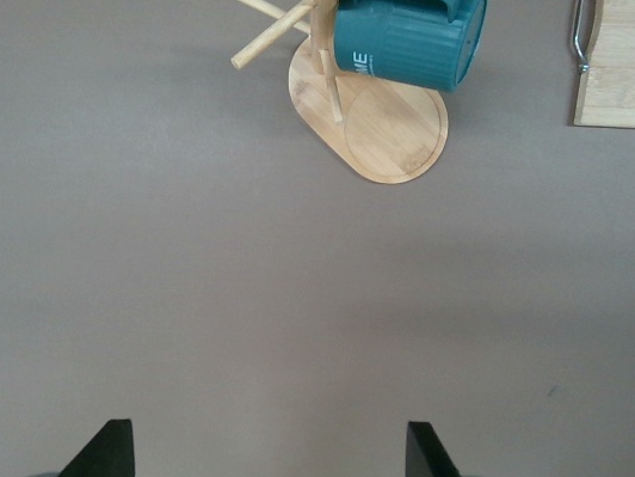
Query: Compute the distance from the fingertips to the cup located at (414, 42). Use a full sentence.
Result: The cup located at (414, 42) is located 30.4 cm from the end effector's fingertips.
